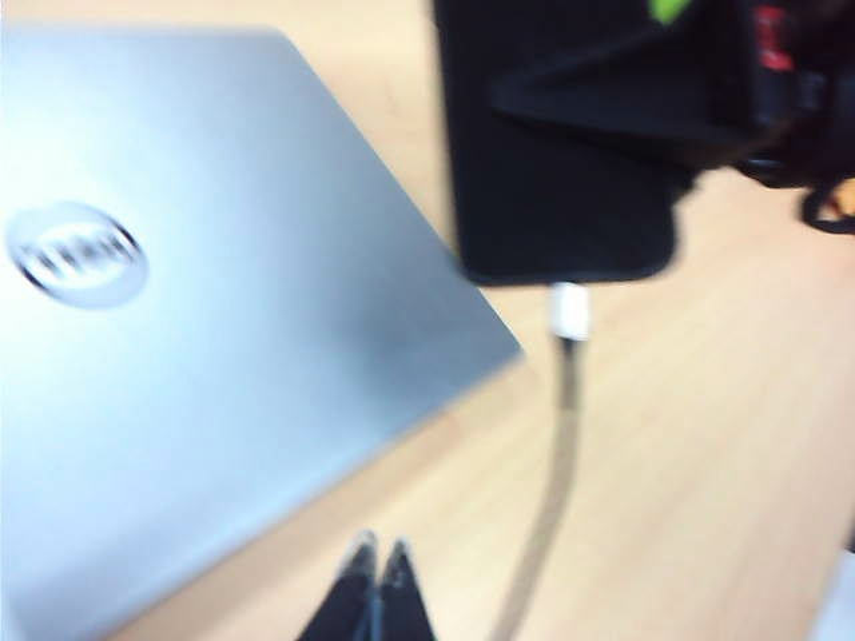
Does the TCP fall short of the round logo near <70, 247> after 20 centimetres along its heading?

no

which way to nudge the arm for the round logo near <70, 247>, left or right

left

